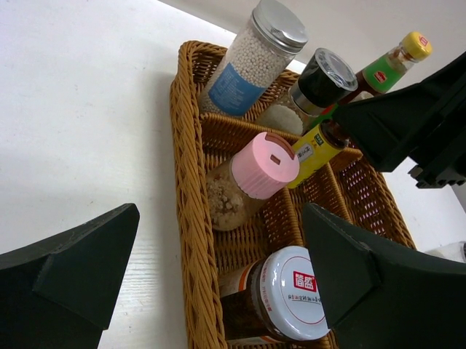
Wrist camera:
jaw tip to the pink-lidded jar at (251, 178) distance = 7.9 cm
